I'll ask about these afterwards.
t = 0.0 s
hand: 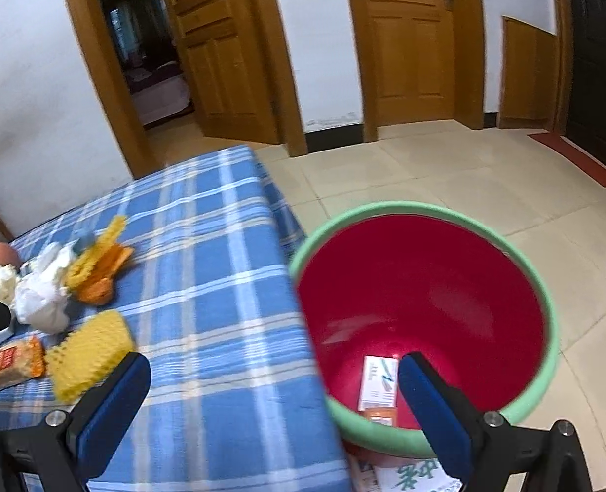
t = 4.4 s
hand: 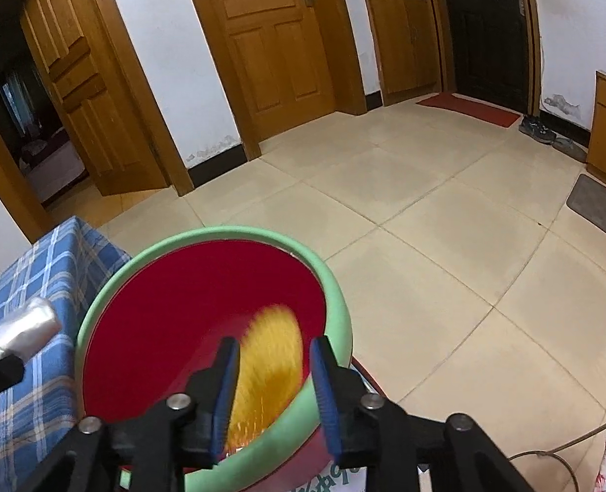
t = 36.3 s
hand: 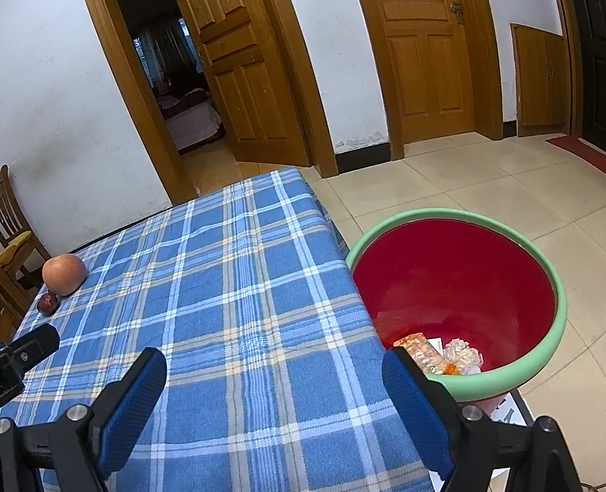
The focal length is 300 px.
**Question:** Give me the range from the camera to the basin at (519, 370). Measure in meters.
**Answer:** 0.17 metres

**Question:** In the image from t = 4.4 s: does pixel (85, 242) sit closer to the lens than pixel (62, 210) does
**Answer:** yes

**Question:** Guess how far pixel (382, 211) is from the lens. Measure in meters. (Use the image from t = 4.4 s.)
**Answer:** 1.14 metres

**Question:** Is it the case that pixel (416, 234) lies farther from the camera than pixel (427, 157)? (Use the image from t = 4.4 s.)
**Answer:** no

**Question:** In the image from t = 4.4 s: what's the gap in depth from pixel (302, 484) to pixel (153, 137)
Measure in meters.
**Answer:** 1.07 metres

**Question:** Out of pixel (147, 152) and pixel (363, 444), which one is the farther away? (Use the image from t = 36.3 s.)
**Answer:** pixel (147, 152)

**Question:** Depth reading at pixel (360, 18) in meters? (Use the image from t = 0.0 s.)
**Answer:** 1.24 metres

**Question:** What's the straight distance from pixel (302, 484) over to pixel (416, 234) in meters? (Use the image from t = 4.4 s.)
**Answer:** 0.89 metres

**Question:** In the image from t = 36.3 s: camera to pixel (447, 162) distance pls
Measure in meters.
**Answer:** 1.63 metres

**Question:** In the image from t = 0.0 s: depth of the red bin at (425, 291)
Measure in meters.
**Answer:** 0.36 metres

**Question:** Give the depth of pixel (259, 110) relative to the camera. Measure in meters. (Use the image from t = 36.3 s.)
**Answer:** 1.91 metres

